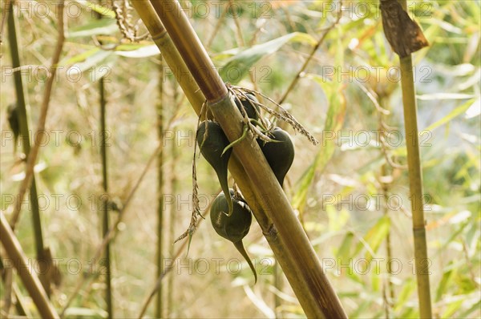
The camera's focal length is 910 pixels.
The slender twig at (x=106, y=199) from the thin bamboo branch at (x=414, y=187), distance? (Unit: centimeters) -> 80.8
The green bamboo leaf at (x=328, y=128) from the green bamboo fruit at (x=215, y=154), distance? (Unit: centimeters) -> 39.5
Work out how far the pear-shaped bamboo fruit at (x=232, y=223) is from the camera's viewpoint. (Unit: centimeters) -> 100.9
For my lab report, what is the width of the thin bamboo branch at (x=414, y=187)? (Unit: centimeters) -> 1.6
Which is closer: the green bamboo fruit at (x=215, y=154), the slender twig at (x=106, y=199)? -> green bamboo fruit
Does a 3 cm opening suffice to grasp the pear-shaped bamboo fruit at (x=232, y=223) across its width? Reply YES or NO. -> NO
